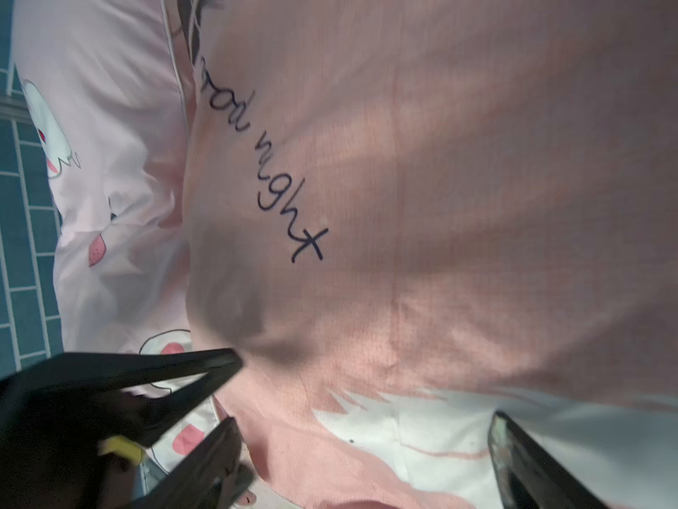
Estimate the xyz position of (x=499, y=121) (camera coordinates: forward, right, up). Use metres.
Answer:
(0.095, 0.055, 0.042)

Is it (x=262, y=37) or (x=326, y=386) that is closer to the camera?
(x=326, y=386)

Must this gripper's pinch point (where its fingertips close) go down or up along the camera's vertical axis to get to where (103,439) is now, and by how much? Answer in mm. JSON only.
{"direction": "down", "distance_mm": 25}

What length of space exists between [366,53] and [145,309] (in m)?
0.303

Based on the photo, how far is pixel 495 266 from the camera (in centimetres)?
9.6

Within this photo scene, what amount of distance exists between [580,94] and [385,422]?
0.131m

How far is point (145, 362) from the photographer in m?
0.140

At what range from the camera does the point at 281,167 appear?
14.5cm

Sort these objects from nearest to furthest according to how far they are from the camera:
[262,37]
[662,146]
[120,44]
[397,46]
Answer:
[662,146]
[397,46]
[262,37]
[120,44]

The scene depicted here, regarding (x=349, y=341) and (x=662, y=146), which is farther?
(x=349, y=341)

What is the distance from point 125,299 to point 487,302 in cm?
33.9

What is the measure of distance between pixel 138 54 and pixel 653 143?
14.08 inches

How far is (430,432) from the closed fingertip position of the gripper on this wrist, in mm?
39

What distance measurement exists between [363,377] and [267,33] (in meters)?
0.175

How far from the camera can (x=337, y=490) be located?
165mm

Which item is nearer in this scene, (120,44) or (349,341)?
(349,341)

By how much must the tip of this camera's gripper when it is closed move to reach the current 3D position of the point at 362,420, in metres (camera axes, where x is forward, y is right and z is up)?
(0.033, 0.005, -0.017)

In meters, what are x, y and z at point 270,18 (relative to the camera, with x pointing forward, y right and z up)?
(0.161, -0.037, 0.120)

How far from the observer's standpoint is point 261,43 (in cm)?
16.4

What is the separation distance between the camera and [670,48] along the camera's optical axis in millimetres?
76

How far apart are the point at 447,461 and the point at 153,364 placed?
13.9 cm

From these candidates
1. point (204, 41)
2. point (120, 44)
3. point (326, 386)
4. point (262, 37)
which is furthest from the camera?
point (120, 44)

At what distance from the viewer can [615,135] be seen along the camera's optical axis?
82 mm

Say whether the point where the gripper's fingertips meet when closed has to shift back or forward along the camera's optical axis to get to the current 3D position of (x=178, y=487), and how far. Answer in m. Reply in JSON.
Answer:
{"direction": "back", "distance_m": 0.025}

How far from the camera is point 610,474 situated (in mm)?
85

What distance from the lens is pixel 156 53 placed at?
0.271 metres

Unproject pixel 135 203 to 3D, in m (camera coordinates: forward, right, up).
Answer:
(0.293, -0.199, 0.046)
